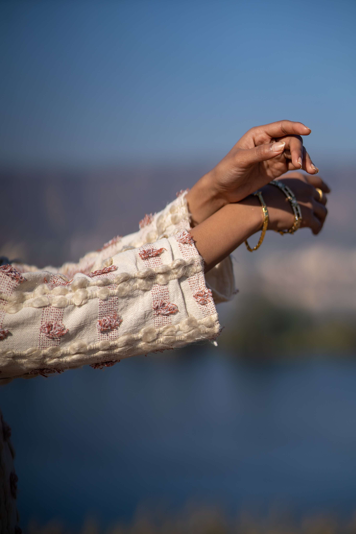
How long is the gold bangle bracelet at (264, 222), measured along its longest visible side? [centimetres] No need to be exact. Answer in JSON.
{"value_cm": 7}
